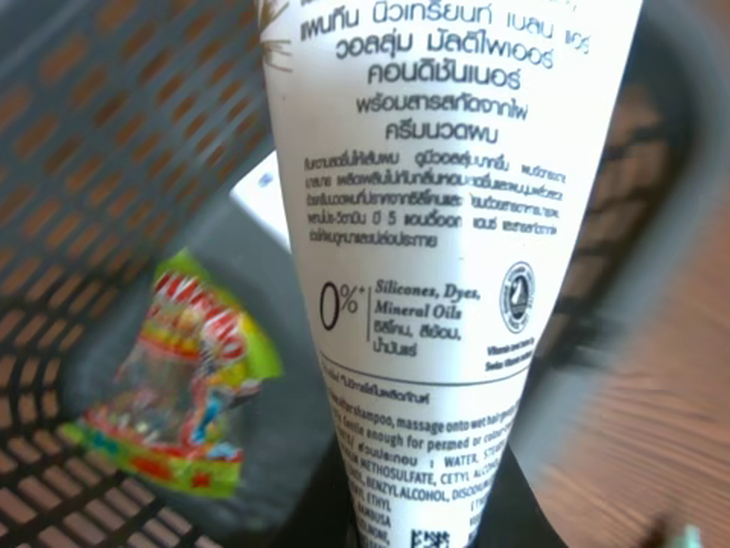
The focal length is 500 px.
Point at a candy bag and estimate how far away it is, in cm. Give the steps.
Position in the image: (199, 364)
Opposite edges: (140, 474), (239, 305)
Span in the image = sqrt((239 - 140)^2 + (474 - 305)^2) = 196 px
Physical span ≈ 14.9 cm
Depth = focal length * physical span / span in the image = 500 * 14.9 / 196 = 38.0 cm
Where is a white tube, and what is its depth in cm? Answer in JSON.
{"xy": [443, 98], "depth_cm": 5.5}
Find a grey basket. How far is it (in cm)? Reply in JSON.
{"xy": [95, 119], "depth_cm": 27.2}
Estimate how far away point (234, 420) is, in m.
0.401
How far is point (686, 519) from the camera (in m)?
0.465
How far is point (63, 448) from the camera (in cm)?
35.1
